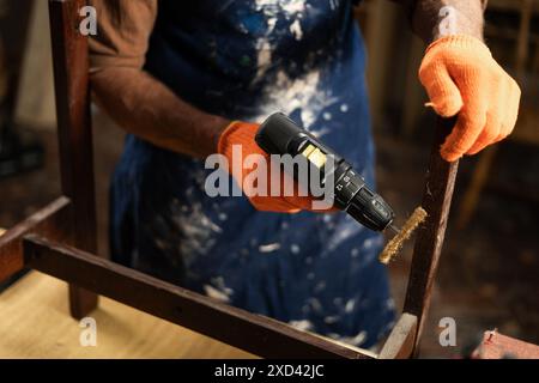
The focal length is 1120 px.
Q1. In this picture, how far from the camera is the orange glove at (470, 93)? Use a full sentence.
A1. The orange glove at (470, 93) has a depth from the camera of 1.18 m.

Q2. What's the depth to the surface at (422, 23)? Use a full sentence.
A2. In camera coordinates, the surface at (422, 23) has a depth of 1.44 m.

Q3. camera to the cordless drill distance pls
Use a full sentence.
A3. The cordless drill lies at roughly 1.24 m from the camera.

